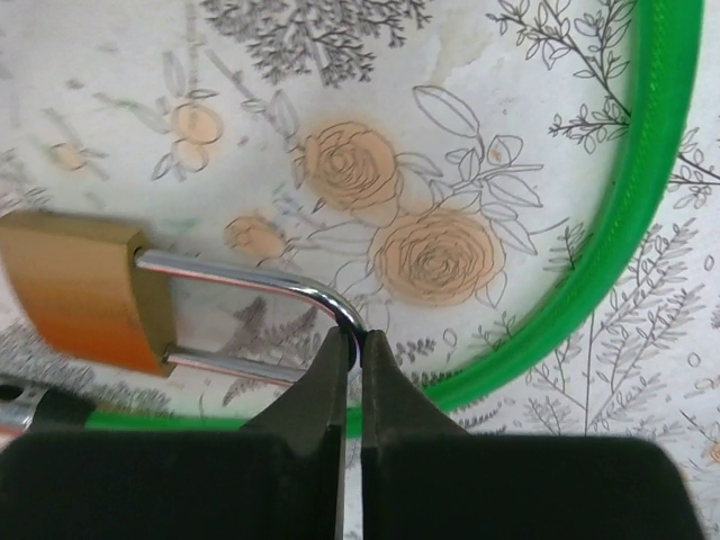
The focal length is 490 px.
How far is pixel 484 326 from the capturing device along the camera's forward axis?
6.69 inches

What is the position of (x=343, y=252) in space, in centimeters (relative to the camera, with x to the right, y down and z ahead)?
(-0.5, -0.5, 15.4)

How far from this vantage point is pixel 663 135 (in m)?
0.11

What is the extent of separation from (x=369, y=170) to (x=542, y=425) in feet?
0.46

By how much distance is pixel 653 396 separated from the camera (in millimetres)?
188

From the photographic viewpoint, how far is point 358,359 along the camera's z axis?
13.0 cm

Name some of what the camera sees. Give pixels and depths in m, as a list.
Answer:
- brass padlock (78, 293): 0.146 m
- steel shackle (258, 279): 0.141 m

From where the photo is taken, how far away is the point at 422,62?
0.12 m

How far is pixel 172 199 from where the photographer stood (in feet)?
0.48

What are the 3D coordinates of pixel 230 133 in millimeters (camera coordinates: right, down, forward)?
(-35, -37, 131)

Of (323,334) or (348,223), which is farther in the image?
(323,334)

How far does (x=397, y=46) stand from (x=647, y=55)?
5.5cm

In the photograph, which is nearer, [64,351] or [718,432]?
[64,351]

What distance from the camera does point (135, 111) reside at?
0.13 meters

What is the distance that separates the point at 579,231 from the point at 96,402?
0.697 ft

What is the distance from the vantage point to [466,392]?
180mm

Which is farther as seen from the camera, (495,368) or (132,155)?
(495,368)

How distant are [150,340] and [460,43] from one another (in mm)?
127
